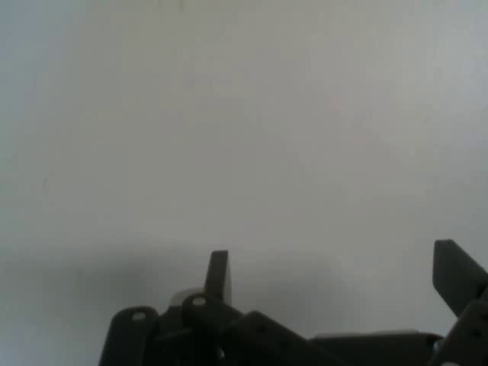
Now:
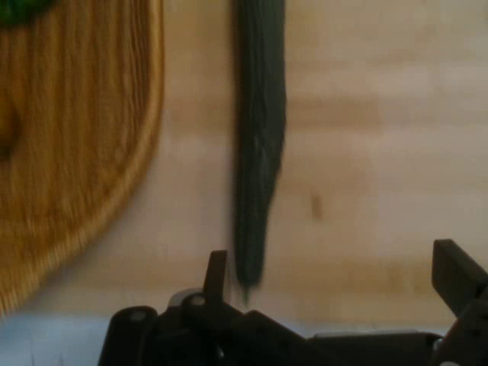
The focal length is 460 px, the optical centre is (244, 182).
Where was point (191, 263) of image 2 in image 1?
out of view
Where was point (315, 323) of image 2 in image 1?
out of view
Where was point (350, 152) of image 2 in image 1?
out of view
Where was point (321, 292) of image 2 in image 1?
out of view
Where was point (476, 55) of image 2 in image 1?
out of view
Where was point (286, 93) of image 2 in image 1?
out of view
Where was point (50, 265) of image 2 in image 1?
out of view
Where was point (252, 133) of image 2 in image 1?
out of view
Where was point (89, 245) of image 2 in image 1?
out of view
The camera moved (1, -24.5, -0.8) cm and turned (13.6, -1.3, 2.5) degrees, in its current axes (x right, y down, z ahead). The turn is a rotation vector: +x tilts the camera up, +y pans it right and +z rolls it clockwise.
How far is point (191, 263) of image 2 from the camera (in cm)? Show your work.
Match in image 1: out of view, so can't triangulate
Depth by eye ≈ 35.0 cm
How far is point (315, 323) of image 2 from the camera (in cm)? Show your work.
Match in image 1: out of view, so can't triangulate
Depth by eye ≈ 33.4 cm
